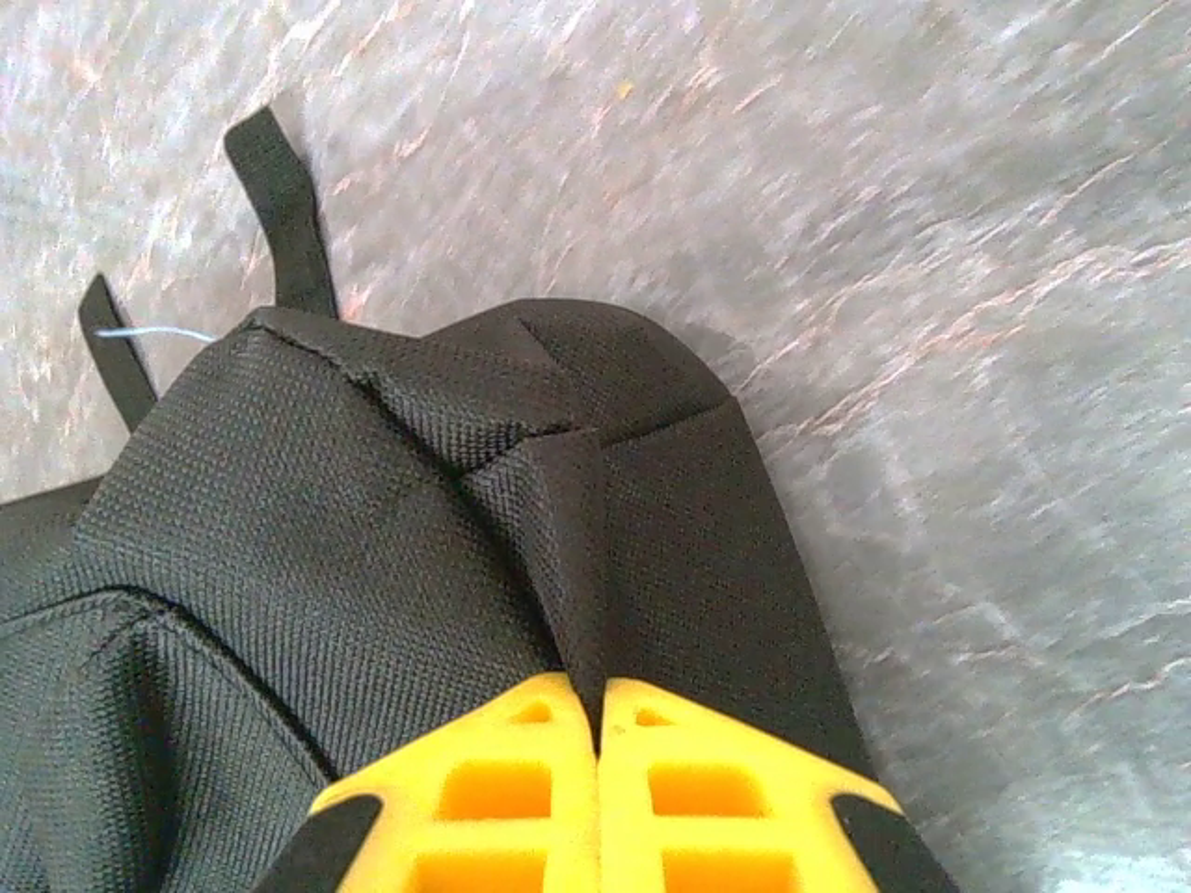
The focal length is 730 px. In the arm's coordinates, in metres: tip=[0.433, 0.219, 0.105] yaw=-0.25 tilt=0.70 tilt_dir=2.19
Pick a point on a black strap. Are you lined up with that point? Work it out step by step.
Black strap: at (274, 177)
Spot straight below the gripper: (714, 646)
Offset right in the image ≈ -0.184 m
Offset up in the image ≈ 0.123 m
Image right, in the arm's axes = (cos(yaw), sin(yaw)) = (cos(-0.25), sin(-0.25)) = (0.969, -0.247)
Image up, in the arm's axes = (-sin(yaw), cos(yaw)) = (0.247, 0.969)
Move = offset right * image right + offset up * image up = -0.184 * (0.969, -0.247) + 0.123 * (0.247, 0.969) = (-0.148, 0.165) m
Target = tip + move = (0.433, 0.219) + (-0.148, 0.165) = (0.285, 0.384) m
Distance to move = sqrt((-0.148)^2 + 0.165^2) = 0.222 m
Lined up (within 0.02 m)? 0.222 >= 0.02, so no
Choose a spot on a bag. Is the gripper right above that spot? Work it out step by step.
Bag: at (358, 531)
Spot straight below the gripper: (714, 646)
Offset right in the image ≈ -0.031 m
Offset up in the image ≈ 0.023 m
Image right, in the arm's axes = (cos(yaw), sin(yaw)) = (cos(-0.25), sin(-0.25)) = (0.969, -0.247)
Image up, in the arm's axes = (-sin(yaw), cos(yaw)) = (0.247, 0.969)
Move = offset right * image right + offset up * image up = -0.031 * (0.969, -0.247) + 0.023 * (0.247, 0.969) = (-0.024, 0.030) m
Target = tip + move = (0.433, 0.219) + (-0.024, 0.030) = (0.409, 0.249) m
Distance to move = sqrt((-0.024)^2 + 0.030^2) = 0.038 m
Lined up (within 0.02 m)? 0.038 >= 0.02, so no
